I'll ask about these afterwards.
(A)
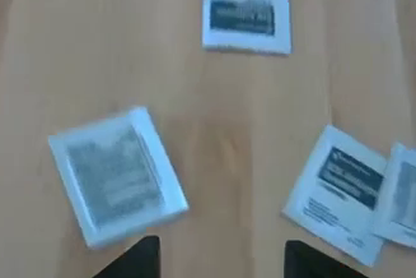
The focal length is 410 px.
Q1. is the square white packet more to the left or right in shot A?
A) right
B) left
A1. B) left

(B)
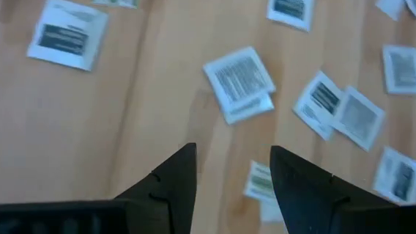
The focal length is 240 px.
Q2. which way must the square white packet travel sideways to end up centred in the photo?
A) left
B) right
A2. A) left

